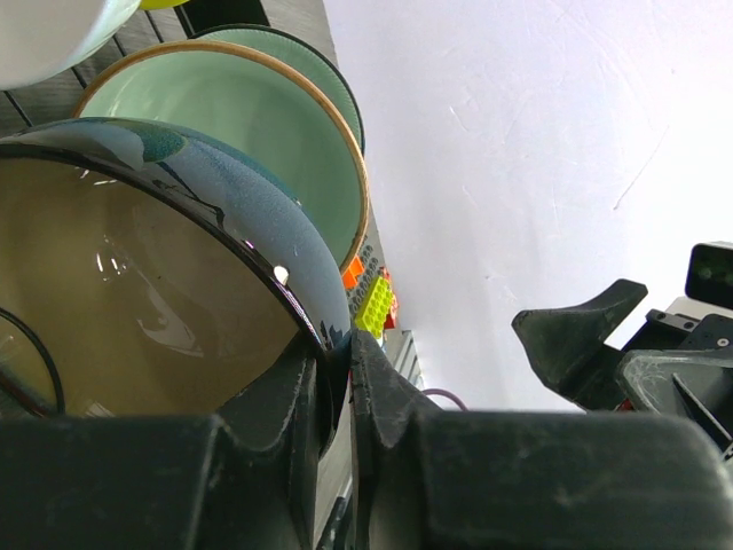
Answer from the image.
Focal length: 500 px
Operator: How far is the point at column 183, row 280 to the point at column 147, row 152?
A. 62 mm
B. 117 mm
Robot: A
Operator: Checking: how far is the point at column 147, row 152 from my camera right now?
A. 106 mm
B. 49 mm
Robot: A
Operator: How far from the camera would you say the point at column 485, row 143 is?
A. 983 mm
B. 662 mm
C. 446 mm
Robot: B
